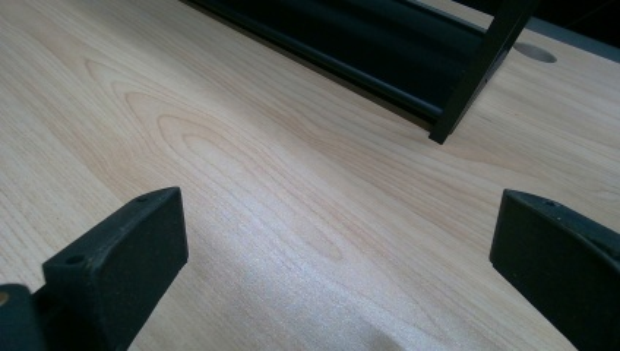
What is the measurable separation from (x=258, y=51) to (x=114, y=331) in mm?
282

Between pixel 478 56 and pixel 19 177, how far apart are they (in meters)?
0.284

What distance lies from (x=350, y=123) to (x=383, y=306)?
0.141 metres

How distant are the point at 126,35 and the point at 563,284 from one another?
343 millimetres

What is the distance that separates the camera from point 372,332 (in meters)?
0.146

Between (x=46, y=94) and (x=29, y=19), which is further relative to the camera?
(x=29, y=19)

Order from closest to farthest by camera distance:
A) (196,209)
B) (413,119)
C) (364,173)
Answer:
1. (196,209)
2. (364,173)
3. (413,119)

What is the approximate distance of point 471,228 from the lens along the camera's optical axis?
0.647 feet

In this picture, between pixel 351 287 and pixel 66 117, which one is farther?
pixel 66 117

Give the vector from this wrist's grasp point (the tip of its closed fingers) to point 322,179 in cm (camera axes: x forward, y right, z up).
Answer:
(9.3, -0.1, 0.4)

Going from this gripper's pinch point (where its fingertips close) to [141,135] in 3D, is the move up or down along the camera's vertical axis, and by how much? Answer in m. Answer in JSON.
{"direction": "up", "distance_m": 0.033}

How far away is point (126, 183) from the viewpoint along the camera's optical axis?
18.0 cm

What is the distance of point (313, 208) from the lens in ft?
0.620

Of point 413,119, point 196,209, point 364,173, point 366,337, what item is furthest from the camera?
point 413,119

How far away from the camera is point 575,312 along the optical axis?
2.77 inches

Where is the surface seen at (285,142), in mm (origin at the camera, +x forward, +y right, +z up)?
(223, -17, 23)

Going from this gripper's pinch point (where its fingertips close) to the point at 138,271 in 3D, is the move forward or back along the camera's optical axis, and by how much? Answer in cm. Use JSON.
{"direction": "back", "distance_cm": 4.4}

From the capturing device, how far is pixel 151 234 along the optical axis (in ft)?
0.240

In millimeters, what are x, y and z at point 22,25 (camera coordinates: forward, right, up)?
(268, -243, 127)

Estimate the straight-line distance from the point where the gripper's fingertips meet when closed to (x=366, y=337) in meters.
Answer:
0.076

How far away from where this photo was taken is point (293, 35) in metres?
0.298

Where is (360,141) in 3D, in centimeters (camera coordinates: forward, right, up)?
(23.7, 3.8, 2.5)

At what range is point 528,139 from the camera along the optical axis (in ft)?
0.903

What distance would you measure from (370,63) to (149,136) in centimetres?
19.3

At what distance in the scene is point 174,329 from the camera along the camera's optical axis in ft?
0.438

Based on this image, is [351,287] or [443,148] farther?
[443,148]

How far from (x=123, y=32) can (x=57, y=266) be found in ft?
0.987
